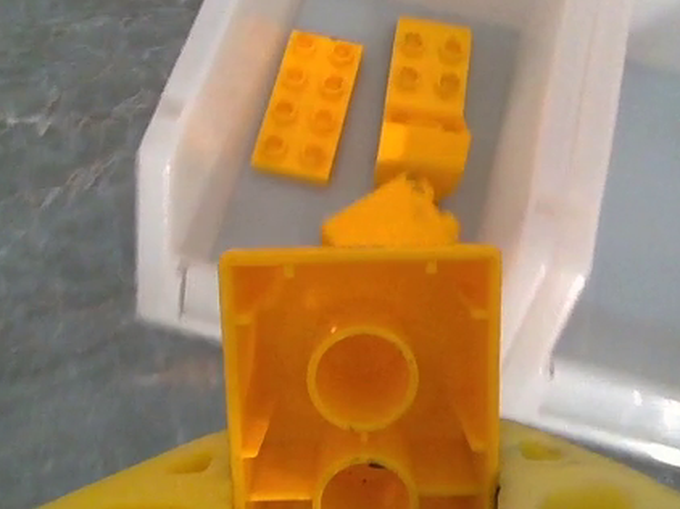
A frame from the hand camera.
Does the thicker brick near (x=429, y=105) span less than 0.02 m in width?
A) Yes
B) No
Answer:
B)
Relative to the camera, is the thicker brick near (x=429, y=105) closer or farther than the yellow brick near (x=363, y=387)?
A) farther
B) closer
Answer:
A)
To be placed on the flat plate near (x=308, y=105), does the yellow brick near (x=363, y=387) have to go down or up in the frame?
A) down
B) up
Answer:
B)
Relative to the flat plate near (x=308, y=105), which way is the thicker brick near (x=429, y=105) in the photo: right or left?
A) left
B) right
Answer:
B)
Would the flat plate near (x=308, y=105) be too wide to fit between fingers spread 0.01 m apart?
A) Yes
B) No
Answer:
A)
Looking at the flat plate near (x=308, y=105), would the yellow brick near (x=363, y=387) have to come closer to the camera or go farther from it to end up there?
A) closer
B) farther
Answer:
B)
